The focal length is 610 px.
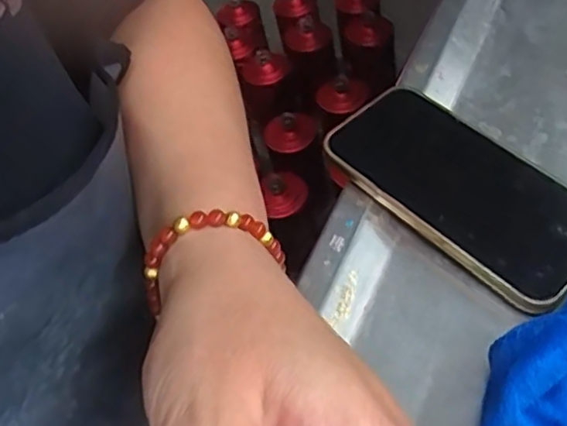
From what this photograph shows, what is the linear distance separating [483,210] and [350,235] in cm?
7.3

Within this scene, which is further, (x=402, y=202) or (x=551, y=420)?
(x=402, y=202)

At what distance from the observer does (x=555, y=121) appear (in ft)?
1.214

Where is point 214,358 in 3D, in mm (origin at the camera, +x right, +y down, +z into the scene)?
(-19, 39, 166)

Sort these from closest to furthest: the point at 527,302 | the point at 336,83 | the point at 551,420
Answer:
1. the point at 551,420
2. the point at 527,302
3. the point at 336,83

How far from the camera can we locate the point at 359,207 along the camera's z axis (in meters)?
0.351

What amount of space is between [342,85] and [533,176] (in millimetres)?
677

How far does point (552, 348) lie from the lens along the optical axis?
23.6 centimetres

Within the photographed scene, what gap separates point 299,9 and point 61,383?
104.6 cm

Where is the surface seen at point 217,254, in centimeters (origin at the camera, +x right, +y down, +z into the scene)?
(-2.2, 1.4, 20.2)

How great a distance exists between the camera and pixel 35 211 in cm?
17.5

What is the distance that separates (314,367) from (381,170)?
0.188 metres

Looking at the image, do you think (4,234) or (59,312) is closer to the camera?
(4,234)

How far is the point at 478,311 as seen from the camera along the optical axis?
31.0 centimetres

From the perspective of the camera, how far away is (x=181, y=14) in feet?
1.099

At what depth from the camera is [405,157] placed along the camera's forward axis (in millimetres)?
342

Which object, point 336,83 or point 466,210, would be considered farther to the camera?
point 336,83

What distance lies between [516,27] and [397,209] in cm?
19.7

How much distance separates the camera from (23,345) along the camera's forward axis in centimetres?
19.8

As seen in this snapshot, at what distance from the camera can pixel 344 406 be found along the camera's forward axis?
16.1 cm

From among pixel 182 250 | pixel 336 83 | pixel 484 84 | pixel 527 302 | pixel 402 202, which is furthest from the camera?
pixel 336 83

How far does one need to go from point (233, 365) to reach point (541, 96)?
306mm

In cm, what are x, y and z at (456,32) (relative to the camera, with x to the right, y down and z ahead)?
(12.4, -12.9, 42.8)
